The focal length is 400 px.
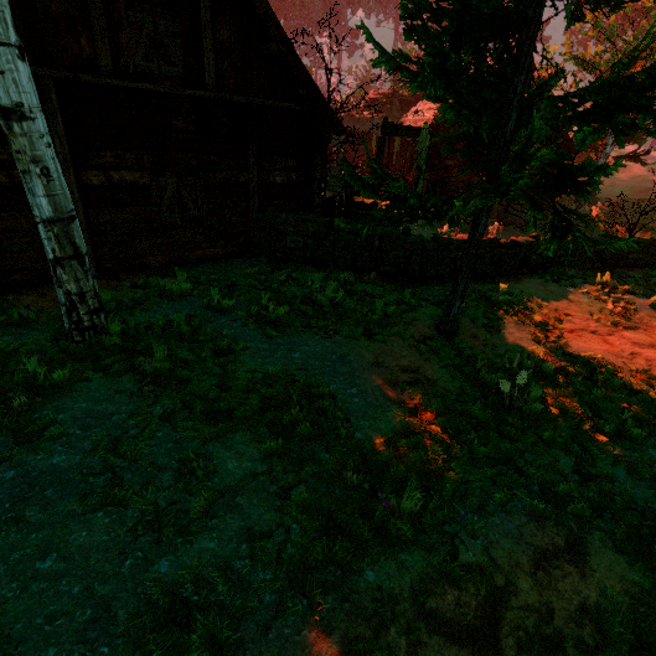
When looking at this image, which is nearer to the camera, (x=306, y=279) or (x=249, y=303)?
(x=249, y=303)

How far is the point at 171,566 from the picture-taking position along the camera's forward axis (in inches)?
133

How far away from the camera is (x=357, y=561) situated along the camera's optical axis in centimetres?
360

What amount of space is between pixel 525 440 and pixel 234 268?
7750mm

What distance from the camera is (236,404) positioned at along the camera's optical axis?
5314 millimetres

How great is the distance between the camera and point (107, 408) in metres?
5.14

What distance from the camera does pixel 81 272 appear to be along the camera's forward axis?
6.02 m

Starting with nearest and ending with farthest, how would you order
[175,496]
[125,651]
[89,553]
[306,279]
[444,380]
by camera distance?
[125,651], [89,553], [175,496], [444,380], [306,279]

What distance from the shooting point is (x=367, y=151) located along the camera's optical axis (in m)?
6.46

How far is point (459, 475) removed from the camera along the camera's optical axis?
454cm

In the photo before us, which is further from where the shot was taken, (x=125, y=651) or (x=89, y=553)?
(x=89, y=553)

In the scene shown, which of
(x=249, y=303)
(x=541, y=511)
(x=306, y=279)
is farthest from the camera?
(x=306, y=279)

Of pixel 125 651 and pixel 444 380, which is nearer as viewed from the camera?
pixel 125 651

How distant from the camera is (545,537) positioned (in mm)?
4035

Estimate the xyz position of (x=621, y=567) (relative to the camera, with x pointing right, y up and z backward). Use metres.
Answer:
(3.07, -2.50, -3.81)

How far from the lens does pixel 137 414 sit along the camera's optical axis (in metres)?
5.06

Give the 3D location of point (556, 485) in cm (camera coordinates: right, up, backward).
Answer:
(284, -196, -465)

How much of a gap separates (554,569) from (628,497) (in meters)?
1.63

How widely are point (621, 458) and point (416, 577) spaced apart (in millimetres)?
3640

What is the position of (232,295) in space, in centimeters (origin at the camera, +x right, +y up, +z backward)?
(-202, 66, -870)

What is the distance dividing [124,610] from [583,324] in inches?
393

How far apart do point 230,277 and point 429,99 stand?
5.68 m

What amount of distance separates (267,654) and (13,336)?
6258 mm
